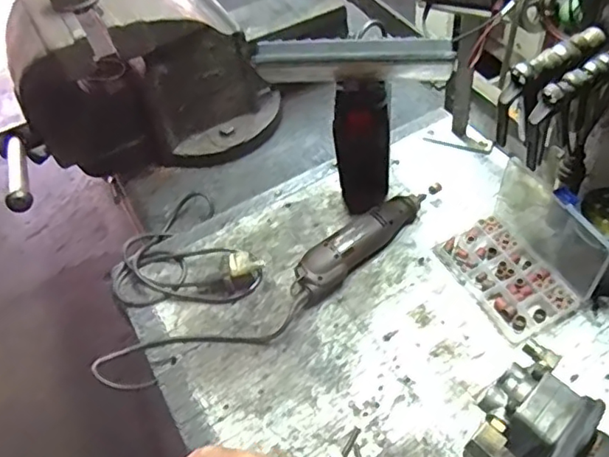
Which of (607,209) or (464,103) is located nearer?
(607,209)

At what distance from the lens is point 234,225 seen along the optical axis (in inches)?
33.13

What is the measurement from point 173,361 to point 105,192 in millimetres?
1607

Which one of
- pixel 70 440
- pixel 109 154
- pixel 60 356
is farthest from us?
pixel 60 356

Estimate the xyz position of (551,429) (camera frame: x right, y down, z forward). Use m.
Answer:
(0.217, 0.176, 0.492)

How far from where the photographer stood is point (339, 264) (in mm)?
726

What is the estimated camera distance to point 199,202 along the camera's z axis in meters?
0.90

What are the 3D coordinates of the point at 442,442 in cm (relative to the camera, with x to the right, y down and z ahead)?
(14.7, 22.7, 60.1)

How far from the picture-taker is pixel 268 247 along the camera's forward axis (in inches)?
31.53

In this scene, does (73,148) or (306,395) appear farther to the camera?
(73,148)

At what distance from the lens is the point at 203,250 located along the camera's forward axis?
808mm

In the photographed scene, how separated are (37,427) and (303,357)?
1.17 meters

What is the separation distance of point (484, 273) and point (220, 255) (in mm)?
356

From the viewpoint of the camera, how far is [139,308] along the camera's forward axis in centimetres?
76.8

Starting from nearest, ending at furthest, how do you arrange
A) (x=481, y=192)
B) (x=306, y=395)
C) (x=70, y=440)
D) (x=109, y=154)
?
(x=306, y=395)
(x=481, y=192)
(x=109, y=154)
(x=70, y=440)

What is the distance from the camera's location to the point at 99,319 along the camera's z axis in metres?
1.92

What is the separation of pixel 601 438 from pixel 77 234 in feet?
6.24

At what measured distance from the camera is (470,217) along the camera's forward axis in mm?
811

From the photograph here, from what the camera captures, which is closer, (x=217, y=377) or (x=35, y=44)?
(x=217, y=377)

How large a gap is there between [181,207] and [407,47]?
1.473 ft

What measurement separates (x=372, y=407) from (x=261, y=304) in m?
0.20

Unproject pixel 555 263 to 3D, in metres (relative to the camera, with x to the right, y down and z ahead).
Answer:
(0.325, 0.045, 0.725)

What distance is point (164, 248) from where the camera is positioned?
2.766ft
